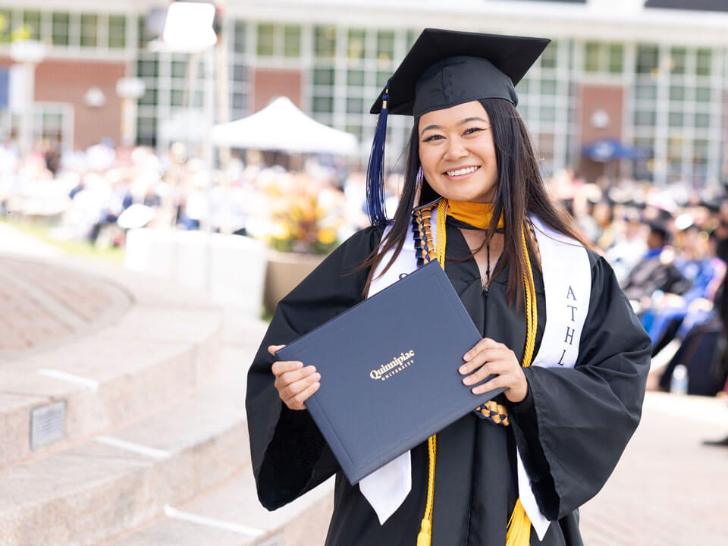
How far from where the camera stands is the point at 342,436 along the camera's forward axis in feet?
6.65

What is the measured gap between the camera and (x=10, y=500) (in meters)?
3.17

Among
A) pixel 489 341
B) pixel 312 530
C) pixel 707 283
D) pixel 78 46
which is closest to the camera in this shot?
pixel 489 341

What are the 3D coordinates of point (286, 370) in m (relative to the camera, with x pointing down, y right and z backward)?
(0.19, -0.15, -2.05)

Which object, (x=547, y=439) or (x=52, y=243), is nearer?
(x=547, y=439)

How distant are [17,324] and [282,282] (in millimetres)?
6103

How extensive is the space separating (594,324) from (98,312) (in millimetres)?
4267

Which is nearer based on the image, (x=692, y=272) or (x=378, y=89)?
(x=692, y=272)

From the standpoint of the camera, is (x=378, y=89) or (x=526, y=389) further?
(x=378, y=89)

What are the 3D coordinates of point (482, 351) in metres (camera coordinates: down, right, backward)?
(0.16, 0.24, -2.05)

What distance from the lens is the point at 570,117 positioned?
38186 millimetres

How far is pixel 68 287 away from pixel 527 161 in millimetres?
5131

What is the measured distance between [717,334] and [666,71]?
99.9 feet

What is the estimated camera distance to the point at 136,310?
6063 millimetres

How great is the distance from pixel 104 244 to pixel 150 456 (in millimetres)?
14680

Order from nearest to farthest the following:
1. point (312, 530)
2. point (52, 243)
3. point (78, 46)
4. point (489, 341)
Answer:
1. point (489, 341)
2. point (312, 530)
3. point (52, 243)
4. point (78, 46)

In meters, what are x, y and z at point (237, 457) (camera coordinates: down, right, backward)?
(0.81, -0.55, -4.51)

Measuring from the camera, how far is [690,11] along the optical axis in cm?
3905

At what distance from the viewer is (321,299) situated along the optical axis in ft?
7.60

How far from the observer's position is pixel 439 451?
2.18 m

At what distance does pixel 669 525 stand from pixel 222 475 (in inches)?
91.9

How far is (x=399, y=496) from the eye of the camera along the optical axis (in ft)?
7.06

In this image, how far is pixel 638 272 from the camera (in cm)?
1141
